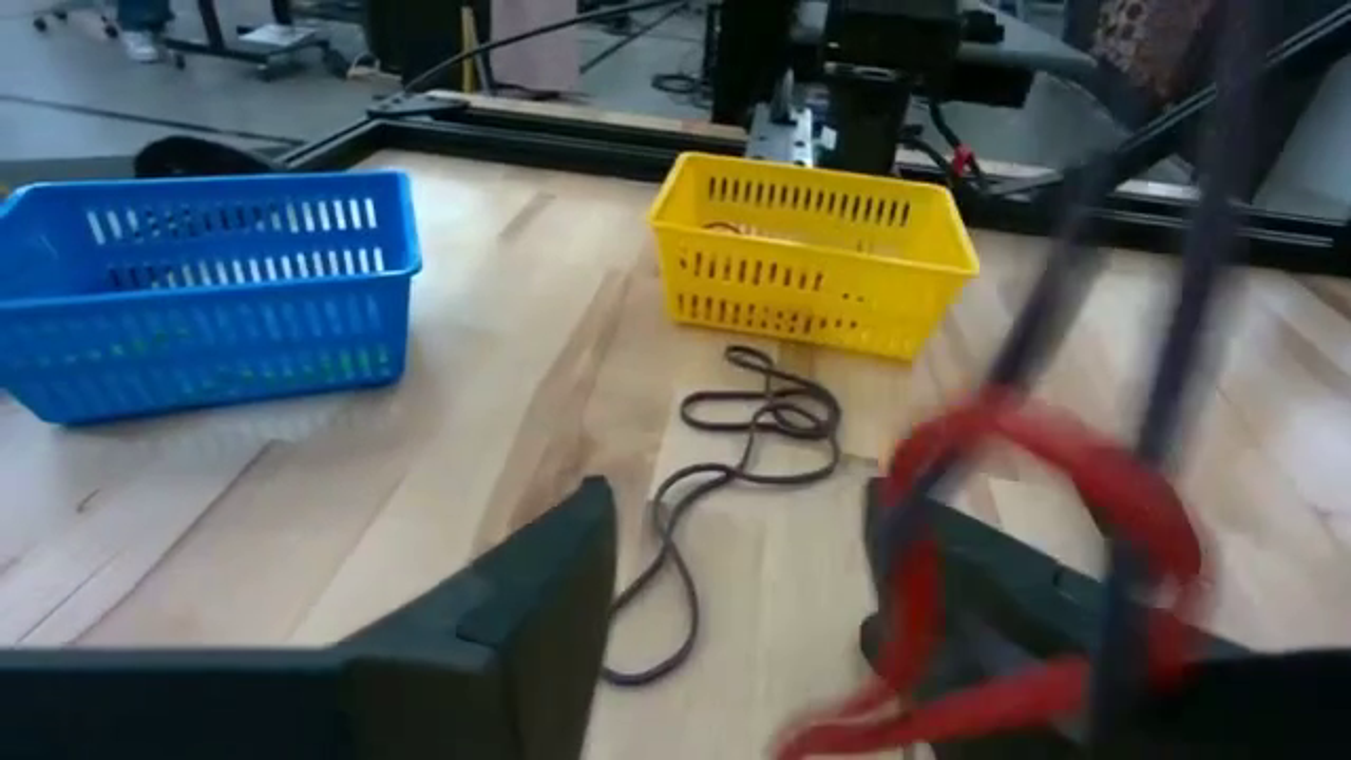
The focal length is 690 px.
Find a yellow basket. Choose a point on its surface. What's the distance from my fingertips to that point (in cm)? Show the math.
Where the fingertips would meet: at (744, 505), depth: about 11.0 cm
Yellow basket: at (813, 254), depth: about 30.7 cm
Forward = object depth - fingertip depth = 30.7 - 11.0 = 19.7 cm
Right of the fingertips: about 4.9 cm
Down from the fingertips: about -7.8 cm
Straight-line distance = sqrt(forward^2 + right^2 + down^2) = sqrt(19.7^2 + 4.9^2 + (-7.8)^2) = 21.7 cm
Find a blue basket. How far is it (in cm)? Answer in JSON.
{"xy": [203, 292], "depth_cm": 23.1}
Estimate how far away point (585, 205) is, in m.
0.466
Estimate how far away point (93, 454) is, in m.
0.242
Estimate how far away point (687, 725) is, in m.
0.182
